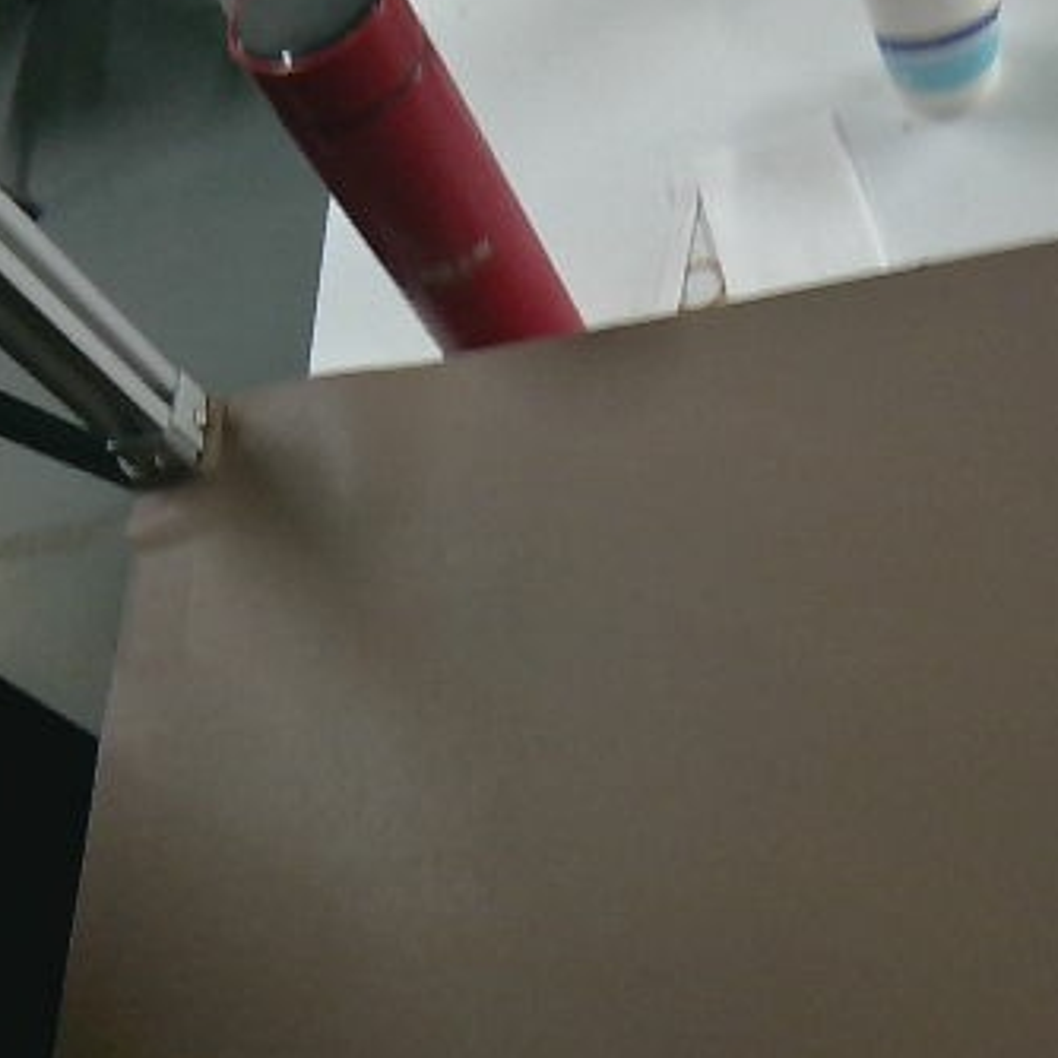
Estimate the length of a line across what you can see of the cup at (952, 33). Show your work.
Physical span ≈ 5.7 cm
Endpoints: (875, 33), (999, 33)
Span in pixels = 999 − 875 = 124 px
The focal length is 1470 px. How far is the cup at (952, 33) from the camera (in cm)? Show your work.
Distance from the camera = focal length × physical span ÷ span in pixels = 1470 × 5.7 ÷ 124 = 67.6 cm
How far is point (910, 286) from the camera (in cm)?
52.5
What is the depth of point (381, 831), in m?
0.497
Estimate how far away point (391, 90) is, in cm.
51.8
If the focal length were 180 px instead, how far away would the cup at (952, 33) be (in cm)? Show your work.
Distance from the camera = focal length × physical span ÷ span in pixels = 180 × 5.7 ÷ 124 = 8.3 cm
